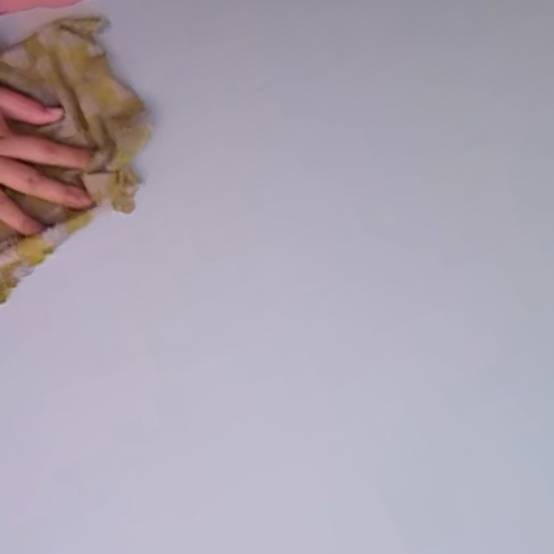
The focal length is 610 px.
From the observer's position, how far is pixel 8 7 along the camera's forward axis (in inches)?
19.82

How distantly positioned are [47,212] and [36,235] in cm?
3.0

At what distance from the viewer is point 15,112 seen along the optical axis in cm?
46.5

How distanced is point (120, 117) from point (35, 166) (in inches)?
3.13

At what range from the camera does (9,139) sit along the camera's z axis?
45.1 centimetres

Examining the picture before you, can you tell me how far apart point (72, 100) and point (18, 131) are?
53 millimetres

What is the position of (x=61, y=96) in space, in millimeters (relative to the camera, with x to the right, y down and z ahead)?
(-178, -149, 485)

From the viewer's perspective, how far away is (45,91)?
48.8 centimetres

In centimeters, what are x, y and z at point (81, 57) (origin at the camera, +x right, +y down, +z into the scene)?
(-16.5, -18.6, 49.9)

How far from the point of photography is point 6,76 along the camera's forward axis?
0.478 meters

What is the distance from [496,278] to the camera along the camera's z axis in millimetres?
1230

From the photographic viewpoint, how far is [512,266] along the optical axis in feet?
3.993

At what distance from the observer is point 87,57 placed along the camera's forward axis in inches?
19.70

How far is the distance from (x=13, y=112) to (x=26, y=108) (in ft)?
0.036

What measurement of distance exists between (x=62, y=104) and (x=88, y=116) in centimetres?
2.4

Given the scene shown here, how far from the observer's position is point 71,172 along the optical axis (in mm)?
470

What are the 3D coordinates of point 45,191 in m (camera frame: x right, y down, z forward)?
(-0.179, -0.067, 0.453)
